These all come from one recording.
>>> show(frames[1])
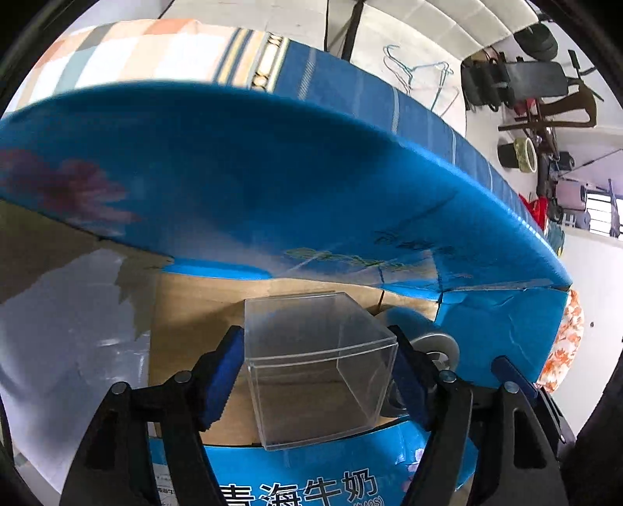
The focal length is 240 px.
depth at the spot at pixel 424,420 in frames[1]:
6.0 cm
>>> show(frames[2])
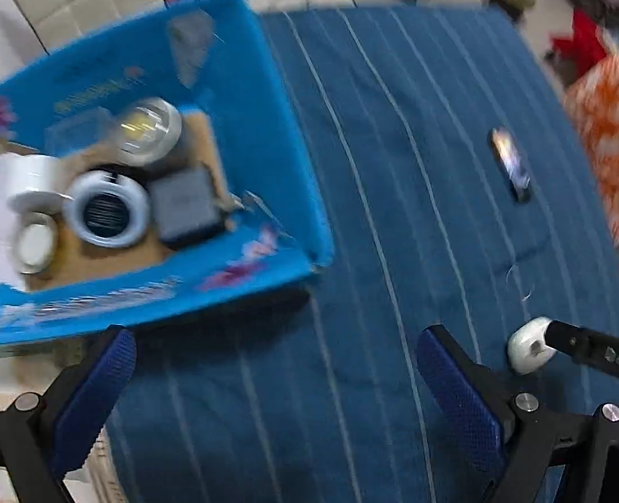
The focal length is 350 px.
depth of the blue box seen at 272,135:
21.2 cm
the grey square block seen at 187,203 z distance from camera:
25.9 cm
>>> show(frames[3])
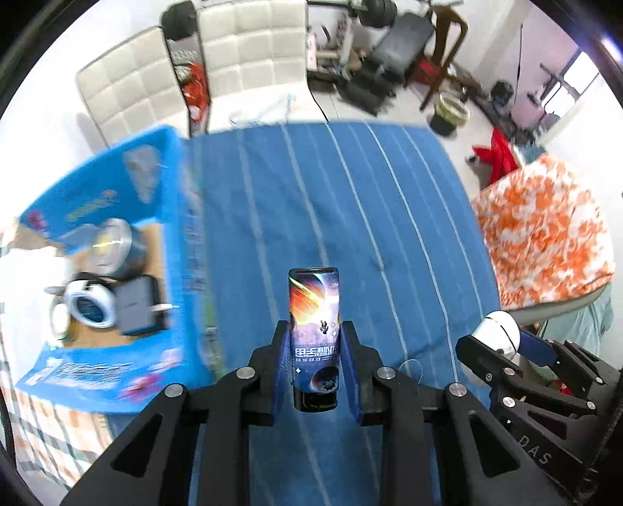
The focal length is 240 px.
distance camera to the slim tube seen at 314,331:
11.0 cm
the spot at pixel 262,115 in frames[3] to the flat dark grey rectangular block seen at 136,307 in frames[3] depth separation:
47.5 cm
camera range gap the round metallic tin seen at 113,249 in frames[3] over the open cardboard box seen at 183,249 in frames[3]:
2.4 cm
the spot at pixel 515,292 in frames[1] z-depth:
12.8 cm
